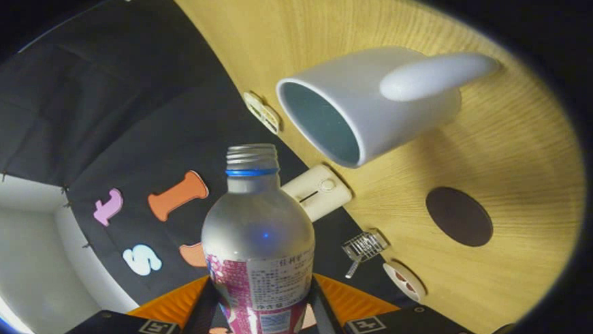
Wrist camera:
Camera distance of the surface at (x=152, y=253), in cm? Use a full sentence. Measured from the camera, the surface at (x=152, y=253) is 80.9 centimetres away.
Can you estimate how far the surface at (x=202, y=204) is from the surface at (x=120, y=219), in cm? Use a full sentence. distance from the surface at (x=120, y=219) to the surface at (x=202, y=204) is roughly 48.3 centimetres
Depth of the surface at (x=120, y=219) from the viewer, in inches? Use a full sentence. Measured from the camera, the surface at (x=120, y=219) is 32.0 inches away.
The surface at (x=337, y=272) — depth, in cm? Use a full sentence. The surface at (x=337, y=272) has a depth from the camera of 85.8 centimetres.
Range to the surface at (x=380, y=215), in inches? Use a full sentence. From the lens, the surface at (x=380, y=215) is about 17.0 inches away.
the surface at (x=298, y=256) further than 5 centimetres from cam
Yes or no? yes
